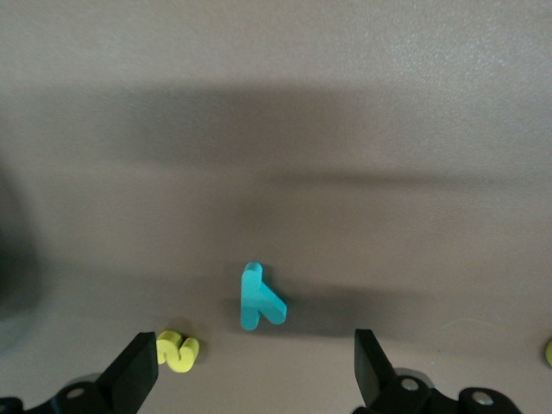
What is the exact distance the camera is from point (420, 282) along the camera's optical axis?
0.155m

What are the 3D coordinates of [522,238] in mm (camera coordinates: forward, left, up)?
(141, -104, -12)

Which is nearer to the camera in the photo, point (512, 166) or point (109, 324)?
point (512, 166)

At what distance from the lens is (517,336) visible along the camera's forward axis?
6.18 inches

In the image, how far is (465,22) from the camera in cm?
11.8

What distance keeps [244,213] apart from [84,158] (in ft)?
0.265

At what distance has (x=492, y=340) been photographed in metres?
0.159

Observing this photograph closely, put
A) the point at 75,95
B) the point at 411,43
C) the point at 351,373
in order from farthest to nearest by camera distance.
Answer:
the point at 351,373, the point at 75,95, the point at 411,43

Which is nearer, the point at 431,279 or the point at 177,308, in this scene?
the point at 431,279

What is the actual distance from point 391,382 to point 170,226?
0.380 feet

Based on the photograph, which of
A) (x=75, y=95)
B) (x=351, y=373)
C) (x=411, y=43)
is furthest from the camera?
(x=351, y=373)

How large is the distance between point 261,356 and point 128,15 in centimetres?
17.4

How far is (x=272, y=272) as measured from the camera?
0.539 feet

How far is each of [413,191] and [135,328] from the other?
6.47 inches

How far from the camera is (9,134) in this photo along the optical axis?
0.158 metres

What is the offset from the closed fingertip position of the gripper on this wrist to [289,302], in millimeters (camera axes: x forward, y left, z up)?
(5, -16, 16)

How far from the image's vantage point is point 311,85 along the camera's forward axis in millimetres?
133

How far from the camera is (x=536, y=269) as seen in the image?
0.475 feet

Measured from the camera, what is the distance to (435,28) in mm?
120

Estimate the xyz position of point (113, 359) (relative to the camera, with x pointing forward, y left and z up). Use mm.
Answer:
(200, 100, -90)

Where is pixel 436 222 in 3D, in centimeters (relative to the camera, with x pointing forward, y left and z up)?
(14.4, -6.9, -0.5)

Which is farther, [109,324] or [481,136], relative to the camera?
[109,324]

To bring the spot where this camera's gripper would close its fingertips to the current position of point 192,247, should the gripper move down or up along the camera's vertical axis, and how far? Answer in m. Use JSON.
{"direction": "up", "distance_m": 0.044}

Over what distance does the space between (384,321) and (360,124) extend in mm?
96

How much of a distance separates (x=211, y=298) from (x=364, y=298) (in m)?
0.078

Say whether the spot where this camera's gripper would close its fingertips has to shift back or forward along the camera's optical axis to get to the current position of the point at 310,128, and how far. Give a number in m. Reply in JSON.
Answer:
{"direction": "back", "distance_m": 0.026}

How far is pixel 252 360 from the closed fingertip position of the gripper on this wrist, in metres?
0.030
